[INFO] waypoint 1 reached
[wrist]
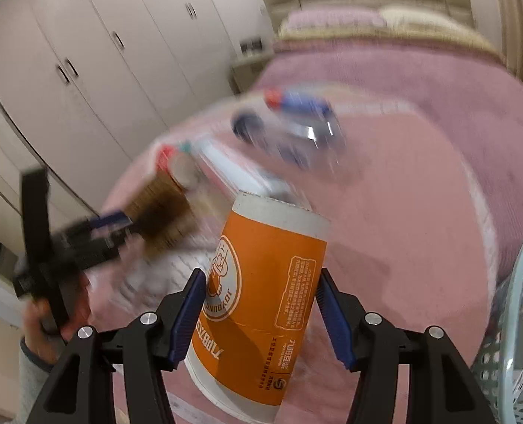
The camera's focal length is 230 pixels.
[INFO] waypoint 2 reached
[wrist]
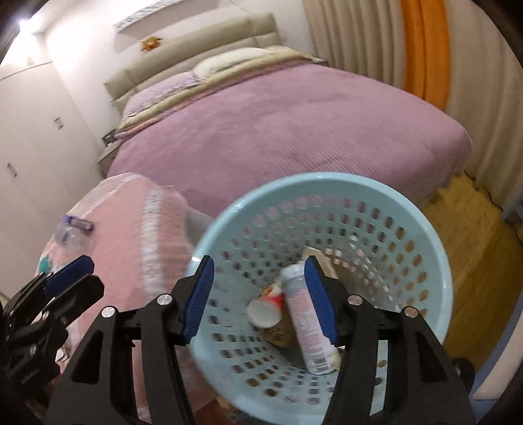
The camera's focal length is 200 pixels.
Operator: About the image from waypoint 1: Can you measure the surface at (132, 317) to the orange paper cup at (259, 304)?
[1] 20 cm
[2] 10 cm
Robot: [1]
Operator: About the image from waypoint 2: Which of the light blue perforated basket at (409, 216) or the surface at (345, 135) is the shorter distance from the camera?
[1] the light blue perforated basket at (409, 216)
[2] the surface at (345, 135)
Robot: [1]
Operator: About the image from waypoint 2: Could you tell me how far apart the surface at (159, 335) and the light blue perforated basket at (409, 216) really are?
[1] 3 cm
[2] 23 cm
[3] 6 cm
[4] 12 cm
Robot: [2]
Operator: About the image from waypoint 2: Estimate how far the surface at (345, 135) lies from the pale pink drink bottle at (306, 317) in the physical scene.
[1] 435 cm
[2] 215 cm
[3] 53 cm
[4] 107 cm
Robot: [3]
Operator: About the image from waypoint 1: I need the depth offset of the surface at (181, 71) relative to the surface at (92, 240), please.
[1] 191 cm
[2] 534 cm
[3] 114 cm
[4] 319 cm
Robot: [3]
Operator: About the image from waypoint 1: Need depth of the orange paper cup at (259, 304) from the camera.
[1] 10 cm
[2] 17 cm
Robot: [1]
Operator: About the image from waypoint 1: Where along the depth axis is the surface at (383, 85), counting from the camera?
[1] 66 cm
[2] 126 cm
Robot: [1]
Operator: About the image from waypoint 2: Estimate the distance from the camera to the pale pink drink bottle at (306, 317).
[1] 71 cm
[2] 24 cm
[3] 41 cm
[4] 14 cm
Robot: [2]
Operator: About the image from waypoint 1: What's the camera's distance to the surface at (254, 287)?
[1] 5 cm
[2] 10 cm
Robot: [2]
